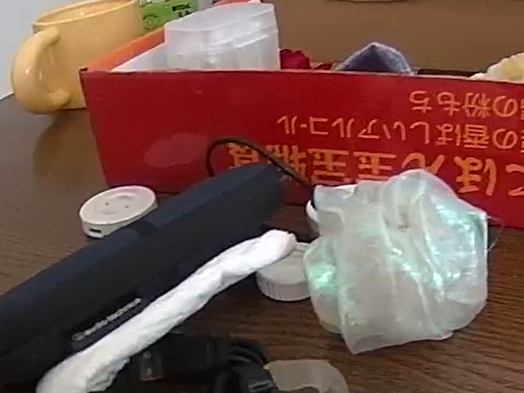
In the frame, is the white cap seen at [108, 207] to the right or to the left of the plastic bag seen at [395, 268]?
Answer:
left
Please state whether the white cap seen at [108, 207] is down or up from the plastic bag seen at [395, 268] in the image frame.
Answer:
up
Does the plastic bag seen at [395, 268] have to move farther from or closer to the camera to get to the white cap seen at [108, 207]?
Answer:
farther
